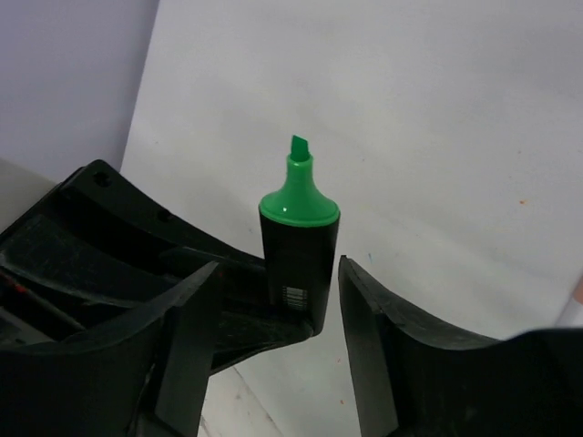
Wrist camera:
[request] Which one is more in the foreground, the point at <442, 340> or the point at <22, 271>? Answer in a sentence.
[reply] Measured from the camera, the closer of the point at <442, 340> and the point at <22, 271> is the point at <442, 340>.
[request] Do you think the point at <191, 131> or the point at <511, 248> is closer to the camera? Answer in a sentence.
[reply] Comparing the point at <191, 131> with the point at <511, 248>, the nearer to the camera is the point at <511, 248>.
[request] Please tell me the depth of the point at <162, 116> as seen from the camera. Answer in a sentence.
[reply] From the look of it, the point at <162, 116> is 47.6 cm from the camera.
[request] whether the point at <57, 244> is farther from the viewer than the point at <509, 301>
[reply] no
